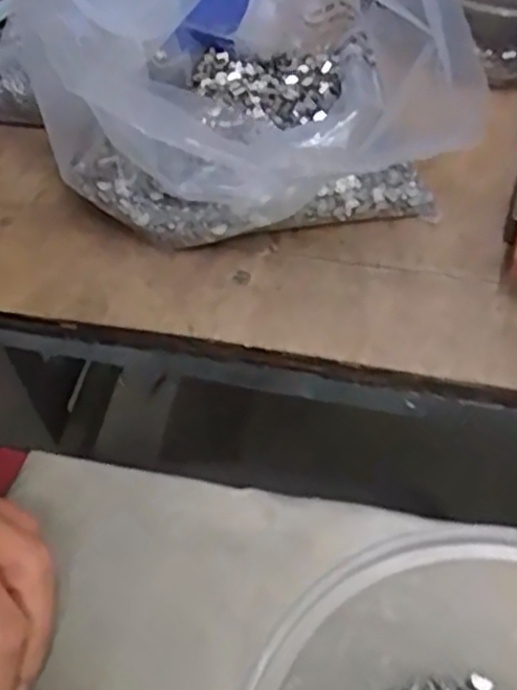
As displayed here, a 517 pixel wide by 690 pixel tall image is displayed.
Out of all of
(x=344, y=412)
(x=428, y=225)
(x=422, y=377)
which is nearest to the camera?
(x=422, y=377)

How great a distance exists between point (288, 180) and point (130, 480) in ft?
0.468

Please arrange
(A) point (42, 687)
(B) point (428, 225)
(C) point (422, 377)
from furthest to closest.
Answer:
(B) point (428, 225)
(C) point (422, 377)
(A) point (42, 687)

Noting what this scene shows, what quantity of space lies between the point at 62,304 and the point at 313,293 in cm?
10.8

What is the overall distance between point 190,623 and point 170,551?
0.028 metres

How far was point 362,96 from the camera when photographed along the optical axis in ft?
1.083

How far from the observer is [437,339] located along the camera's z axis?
327 mm

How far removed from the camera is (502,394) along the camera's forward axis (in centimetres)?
31.5

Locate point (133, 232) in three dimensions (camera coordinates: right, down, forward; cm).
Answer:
(-5.7, -5.2, 35.1)

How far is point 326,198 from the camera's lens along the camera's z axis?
0.343 meters

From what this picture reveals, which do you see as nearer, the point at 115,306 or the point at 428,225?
the point at 115,306

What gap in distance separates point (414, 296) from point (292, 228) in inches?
2.38

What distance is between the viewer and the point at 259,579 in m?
0.296

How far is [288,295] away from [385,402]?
0.237 feet

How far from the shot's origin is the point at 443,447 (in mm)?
403

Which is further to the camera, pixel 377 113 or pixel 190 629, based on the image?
pixel 377 113

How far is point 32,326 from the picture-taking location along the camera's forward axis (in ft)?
1.089

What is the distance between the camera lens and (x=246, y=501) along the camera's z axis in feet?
1.049

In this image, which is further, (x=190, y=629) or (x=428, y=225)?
(x=428, y=225)

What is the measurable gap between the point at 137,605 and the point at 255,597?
0.041 metres

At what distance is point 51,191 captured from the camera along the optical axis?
370 millimetres

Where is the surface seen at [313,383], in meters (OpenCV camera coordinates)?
(0.024, 0.016, 0.366)

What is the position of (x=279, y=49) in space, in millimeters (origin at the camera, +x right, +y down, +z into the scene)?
(12, -155, 392)
